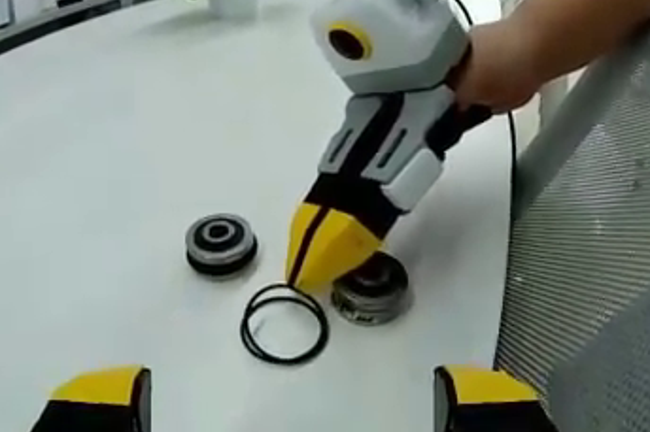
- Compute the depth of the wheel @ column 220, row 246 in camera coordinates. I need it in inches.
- 8.9 in.
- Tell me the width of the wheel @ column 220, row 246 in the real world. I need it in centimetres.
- 4.3 cm.
